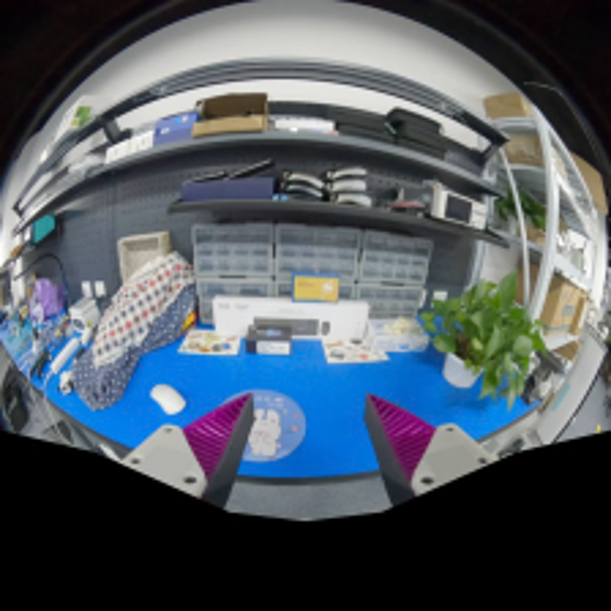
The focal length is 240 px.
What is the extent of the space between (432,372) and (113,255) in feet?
4.821

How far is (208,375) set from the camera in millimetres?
624

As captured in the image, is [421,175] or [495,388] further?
[421,175]

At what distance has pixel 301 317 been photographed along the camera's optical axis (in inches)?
31.42

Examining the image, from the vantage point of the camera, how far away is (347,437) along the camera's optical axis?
468 mm

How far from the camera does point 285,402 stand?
55.5 centimetres

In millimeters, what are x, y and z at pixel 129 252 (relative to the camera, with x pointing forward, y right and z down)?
(848, -807, -240)

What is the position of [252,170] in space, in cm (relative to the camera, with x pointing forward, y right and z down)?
(60.2, -15.6, -38.9)

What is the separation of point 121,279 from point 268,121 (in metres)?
0.990

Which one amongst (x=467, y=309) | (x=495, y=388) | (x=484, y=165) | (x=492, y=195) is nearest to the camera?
(x=495, y=388)

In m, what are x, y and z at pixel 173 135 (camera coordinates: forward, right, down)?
(0.543, -0.445, -0.569)

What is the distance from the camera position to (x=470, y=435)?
429 mm

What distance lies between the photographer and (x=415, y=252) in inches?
31.02

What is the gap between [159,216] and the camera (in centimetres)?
83.4

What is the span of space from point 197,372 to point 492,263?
1366 mm

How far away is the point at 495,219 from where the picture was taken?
0.765m

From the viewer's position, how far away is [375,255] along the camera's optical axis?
2.576 feet

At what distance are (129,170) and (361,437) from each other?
4.401ft

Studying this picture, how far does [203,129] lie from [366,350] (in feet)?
3.000

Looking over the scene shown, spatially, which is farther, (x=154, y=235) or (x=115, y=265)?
(x=115, y=265)

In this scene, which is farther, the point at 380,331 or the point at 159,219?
the point at 159,219

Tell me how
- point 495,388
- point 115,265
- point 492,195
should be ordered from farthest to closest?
1. point 115,265
2. point 492,195
3. point 495,388

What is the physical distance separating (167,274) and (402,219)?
2.555 ft
